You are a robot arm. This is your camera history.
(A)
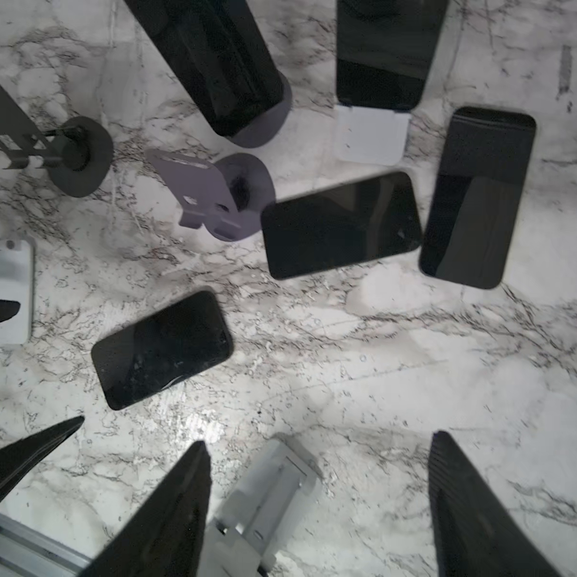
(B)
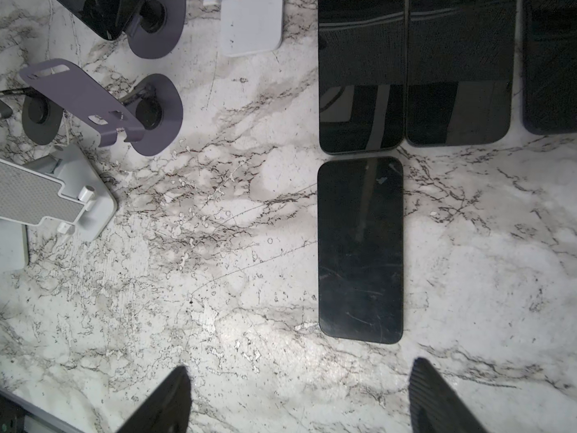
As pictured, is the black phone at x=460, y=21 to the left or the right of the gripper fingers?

right

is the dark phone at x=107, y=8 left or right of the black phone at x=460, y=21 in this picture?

left

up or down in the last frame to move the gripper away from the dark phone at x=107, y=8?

down

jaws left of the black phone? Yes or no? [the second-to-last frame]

no

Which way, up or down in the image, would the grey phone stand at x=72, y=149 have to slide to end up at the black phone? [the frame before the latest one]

down

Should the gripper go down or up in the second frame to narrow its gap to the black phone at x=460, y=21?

up

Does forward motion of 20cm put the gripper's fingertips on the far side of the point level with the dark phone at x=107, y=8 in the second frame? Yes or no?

no

